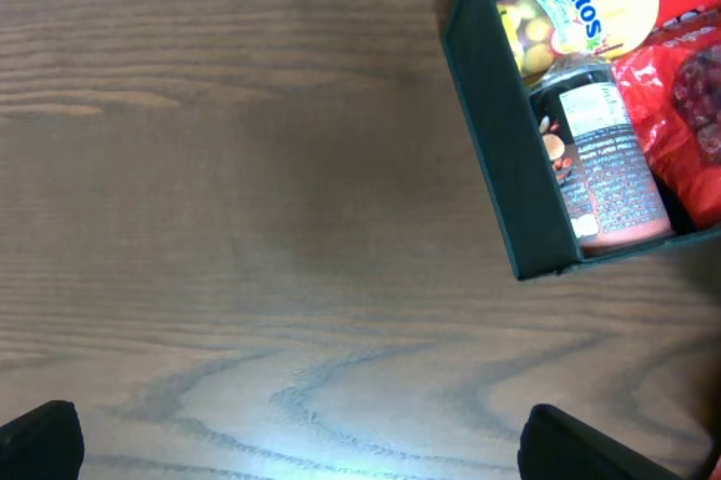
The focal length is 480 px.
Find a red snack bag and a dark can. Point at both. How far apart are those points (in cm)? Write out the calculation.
Red snack bag: pixel (692, 80), depth ≈ 27.6 cm
Dark can: pixel (615, 208), depth ≈ 24.6 cm
Difference across the image ≈ 10.2 cm
Depth difference = 27.6 − 24.6 = 3.0 cm
Total distance = √(difference across the image² + depth difference²) = √(10.2² + 3.0²) = 10.6 cm
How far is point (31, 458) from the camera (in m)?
0.08
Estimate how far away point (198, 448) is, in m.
0.32
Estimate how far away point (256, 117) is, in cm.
34.6
